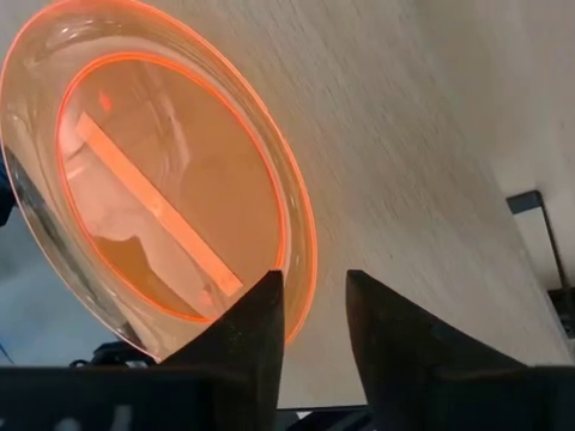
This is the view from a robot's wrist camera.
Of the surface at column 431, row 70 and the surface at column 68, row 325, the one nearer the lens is the surface at column 431, row 70.
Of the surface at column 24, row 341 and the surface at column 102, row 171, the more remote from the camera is the surface at column 24, row 341.
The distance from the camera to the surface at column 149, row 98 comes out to 137 mm.
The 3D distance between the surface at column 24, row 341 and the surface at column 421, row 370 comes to 2761 mm.
